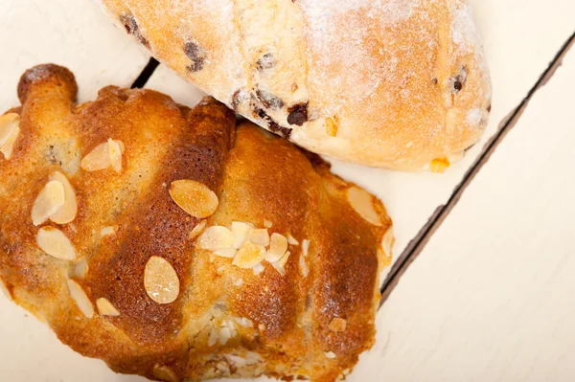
Measure longest side of the sliced almond near (68, 201).
Approximately 1.8cm.

Not the length, the width: how wide is the sliced almond near (68, 201)?
Roughly 1.1cm.

